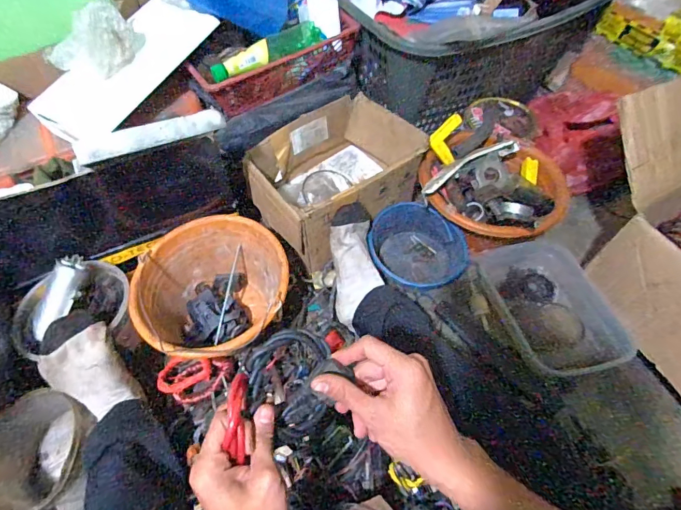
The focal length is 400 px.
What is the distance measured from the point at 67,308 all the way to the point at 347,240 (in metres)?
0.449

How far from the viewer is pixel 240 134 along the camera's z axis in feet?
2.412

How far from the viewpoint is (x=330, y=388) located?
13.66 inches

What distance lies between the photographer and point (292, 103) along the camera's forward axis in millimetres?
779

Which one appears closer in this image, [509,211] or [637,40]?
[509,211]

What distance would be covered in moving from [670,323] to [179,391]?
771mm

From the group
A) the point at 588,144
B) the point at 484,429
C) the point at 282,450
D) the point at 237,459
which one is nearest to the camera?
the point at 237,459

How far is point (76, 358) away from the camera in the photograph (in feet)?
1.777

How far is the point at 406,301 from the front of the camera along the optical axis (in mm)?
806

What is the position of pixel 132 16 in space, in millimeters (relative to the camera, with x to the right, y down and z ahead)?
(-388, -444, 685)

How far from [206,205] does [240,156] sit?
11.6 cm

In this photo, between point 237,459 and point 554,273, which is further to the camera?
point 554,273

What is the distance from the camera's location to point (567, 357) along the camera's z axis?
75.6 cm

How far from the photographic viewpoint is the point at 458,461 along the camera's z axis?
335 mm

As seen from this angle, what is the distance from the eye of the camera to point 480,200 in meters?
0.751

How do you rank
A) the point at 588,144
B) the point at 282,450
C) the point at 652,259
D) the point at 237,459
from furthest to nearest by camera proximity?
the point at 588,144 > the point at 652,259 > the point at 282,450 > the point at 237,459

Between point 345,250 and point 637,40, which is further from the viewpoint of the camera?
point 637,40

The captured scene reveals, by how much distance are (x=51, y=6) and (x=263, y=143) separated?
0.464 meters

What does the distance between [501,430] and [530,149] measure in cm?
51.5

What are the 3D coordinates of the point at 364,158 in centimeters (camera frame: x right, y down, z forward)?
(5.1, -22.1, 89.8)

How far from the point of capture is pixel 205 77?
0.717 meters

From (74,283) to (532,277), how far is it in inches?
33.07

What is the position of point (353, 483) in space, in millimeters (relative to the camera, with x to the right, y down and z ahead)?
(15, 330, 612)
